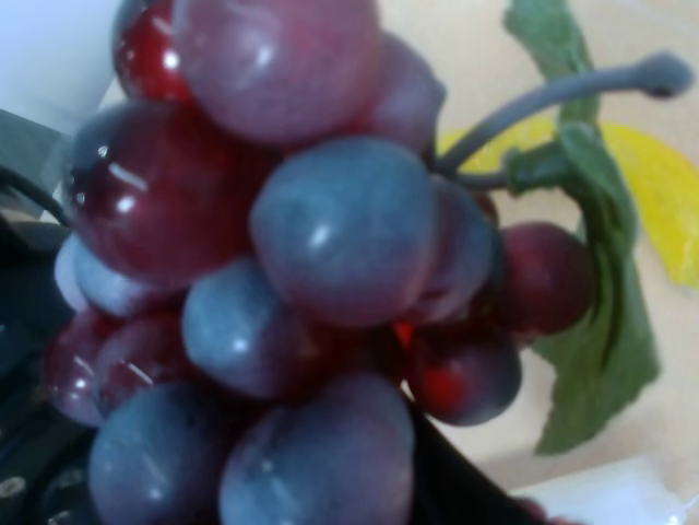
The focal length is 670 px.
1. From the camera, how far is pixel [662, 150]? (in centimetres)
30.4 cm, roughly.
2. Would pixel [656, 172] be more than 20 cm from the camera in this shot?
yes
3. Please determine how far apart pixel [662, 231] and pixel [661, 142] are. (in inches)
About 1.7 in apart.
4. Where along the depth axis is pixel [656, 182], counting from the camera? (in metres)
0.299 m, roughly.
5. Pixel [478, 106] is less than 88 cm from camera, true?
yes
